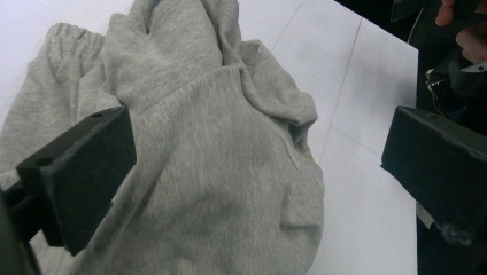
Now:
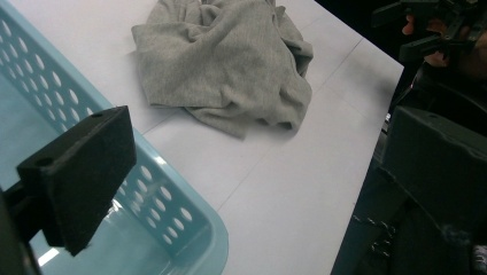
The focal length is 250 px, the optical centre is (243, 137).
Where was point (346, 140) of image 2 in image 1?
[379, 226]
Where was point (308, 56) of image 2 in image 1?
[310, 121]
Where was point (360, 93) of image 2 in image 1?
[378, 121]
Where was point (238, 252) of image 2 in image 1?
out of view
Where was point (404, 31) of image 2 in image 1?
[439, 22]
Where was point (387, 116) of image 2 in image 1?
hidden
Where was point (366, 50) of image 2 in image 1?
[371, 38]
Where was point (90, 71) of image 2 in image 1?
out of view
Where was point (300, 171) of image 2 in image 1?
out of view
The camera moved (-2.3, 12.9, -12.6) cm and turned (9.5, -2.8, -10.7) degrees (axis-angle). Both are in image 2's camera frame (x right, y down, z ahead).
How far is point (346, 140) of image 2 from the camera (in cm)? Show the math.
Same point in image 1: (379, 226)
Lens distortion: small
Without the rotation = (379, 226) rotated by (-9.5, 2.8, 10.7) degrees = (383, 308)
Disparity in y = 308 - 140 = 168 px
Pixels from centre = 308 - 137 = 171 px
Depth = (focal length * move down - pixels from centre * move ahead) / disparity = (250 * 12.9 - 171 * (-12.6)) / 168 = (3225 - (-2154.6)) / 168 = 5379.6 / 168 = 32.0 cm
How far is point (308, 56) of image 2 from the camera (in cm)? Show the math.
Same point in image 1: (310, 121)
Lens distortion: small
Without the rotation = (310, 121) rotated by (-9.5, 2.8, 10.7) degrees = (322, 177)
Disparity in y = 177 - 56 = 121 px
Pixels from centre = 177 - 137 = 40 px
Depth = (focal length * move down - pixels from centre * move ahead) / disparity = (250 * 12.9 - 40 * (-12.6)) / 121 = (3225 - (-504)) / 121 = 3729 / 121 = 30.8 cm
